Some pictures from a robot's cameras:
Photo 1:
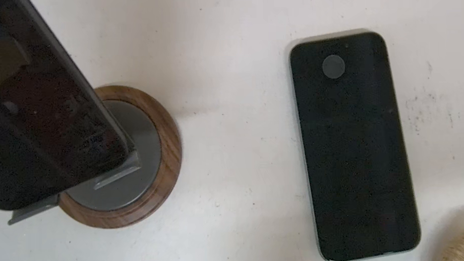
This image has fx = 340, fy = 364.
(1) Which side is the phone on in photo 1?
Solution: Right
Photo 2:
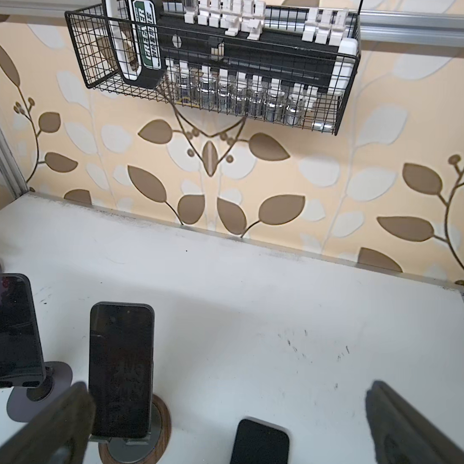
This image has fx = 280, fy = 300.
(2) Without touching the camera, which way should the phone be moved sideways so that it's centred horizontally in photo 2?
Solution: Right
